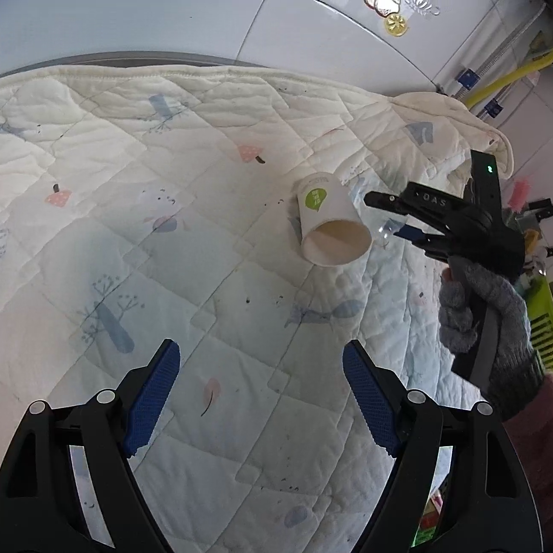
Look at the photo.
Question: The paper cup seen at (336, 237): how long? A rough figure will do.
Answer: 101 mm

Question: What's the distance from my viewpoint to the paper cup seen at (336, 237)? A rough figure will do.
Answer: 270 mm

